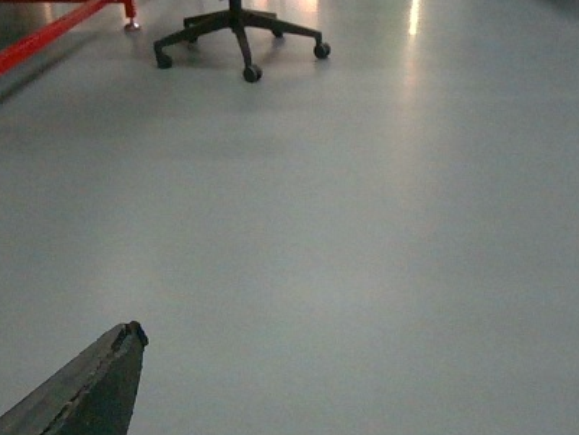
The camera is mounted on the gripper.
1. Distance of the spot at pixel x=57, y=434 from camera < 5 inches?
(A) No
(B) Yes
B
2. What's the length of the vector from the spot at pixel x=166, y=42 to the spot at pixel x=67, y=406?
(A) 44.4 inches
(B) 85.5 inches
B
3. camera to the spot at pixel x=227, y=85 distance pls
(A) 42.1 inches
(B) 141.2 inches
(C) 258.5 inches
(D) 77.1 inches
D
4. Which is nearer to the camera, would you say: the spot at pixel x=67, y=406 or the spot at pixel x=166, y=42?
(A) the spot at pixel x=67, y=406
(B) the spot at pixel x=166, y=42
A
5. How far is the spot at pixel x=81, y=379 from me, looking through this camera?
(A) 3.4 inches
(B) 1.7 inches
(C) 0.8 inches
A
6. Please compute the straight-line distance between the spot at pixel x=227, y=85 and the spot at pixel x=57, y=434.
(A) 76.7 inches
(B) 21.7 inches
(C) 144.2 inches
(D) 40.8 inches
A
